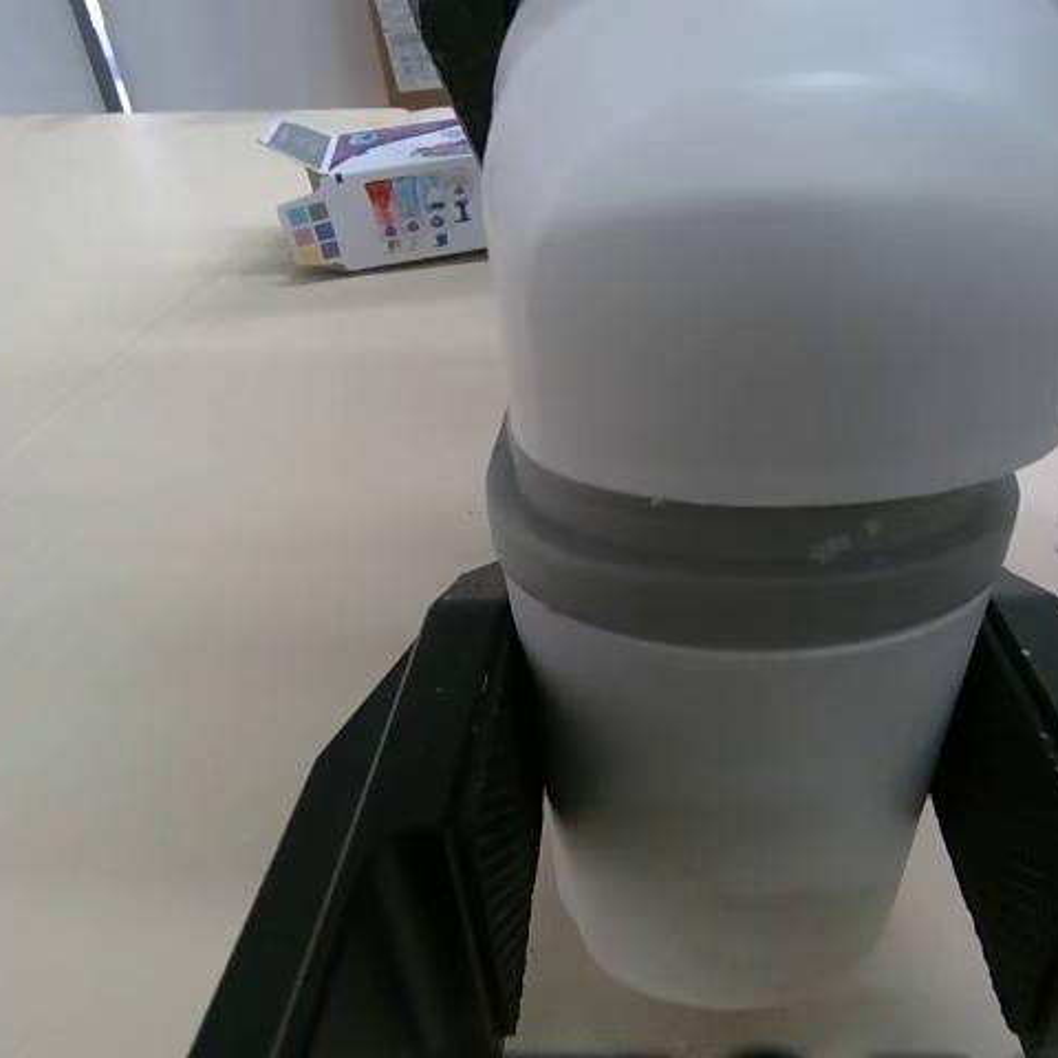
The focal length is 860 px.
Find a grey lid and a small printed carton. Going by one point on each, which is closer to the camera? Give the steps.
Grey lid: pixel (743, 578), depth ≈ 6.0 cm
Small printed carton: pixel (391, 199), depth ≈ 30.1 cm
Depths: 6.0 < 30.1
Closer: grey lid
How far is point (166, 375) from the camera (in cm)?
26.3
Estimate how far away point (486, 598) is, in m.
0.08
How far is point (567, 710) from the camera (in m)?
0.07
